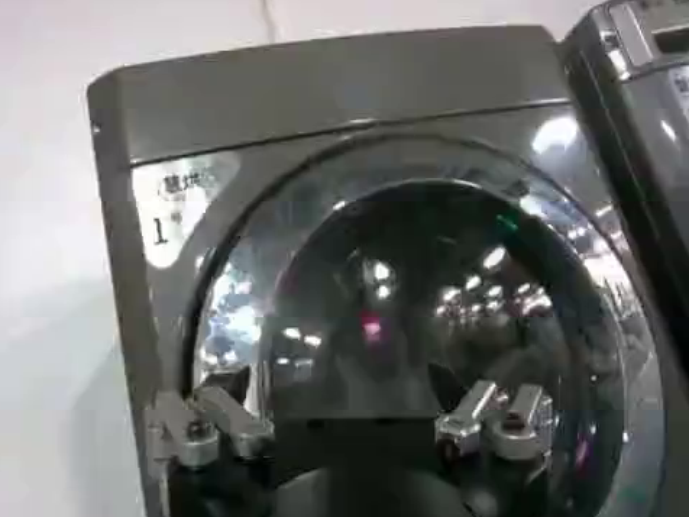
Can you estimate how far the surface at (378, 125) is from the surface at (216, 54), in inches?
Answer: Best guess: 8.1 in.
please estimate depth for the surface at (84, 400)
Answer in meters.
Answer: 0.960 m, roughly.
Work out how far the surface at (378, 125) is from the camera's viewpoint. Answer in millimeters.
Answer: Roughly 557 mm from the viewpoint.
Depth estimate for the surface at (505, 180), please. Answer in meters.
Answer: Depth: 0.565 m.
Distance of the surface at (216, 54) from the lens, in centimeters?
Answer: Approximately 54.9 cm.
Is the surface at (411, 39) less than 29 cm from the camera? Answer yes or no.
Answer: No.
